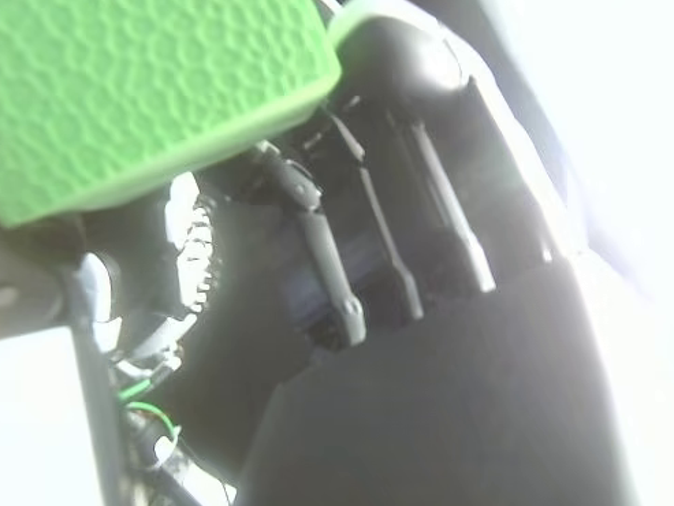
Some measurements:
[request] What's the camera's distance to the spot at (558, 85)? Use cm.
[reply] Estimated at 45.2 centimeters.
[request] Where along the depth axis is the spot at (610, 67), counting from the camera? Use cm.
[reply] Around 40.7 centimeters.
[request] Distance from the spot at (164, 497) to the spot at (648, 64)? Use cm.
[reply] Close to 69.2 centimeters.
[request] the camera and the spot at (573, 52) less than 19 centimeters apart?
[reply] nope
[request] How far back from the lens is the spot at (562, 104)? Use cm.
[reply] That's 46.0 centimeters.
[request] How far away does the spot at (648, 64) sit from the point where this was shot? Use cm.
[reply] The spot at (648, 64) sits about 38.4 centimeters away.
